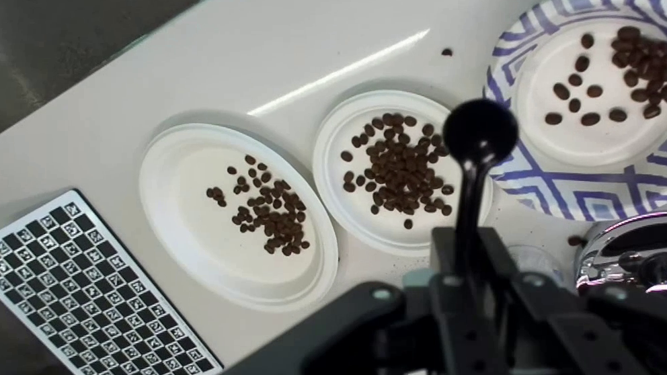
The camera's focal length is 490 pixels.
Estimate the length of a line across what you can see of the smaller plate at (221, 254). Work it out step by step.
Actual span: about 21.7 cm
Edge pixels: (157, 137), (318, 298)
Span in pixels = sqrt((318 - 157)^2 + (298 - 137)^2) = 228 px
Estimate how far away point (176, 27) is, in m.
0.407
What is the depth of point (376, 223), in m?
0.438
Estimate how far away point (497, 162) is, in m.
0.145
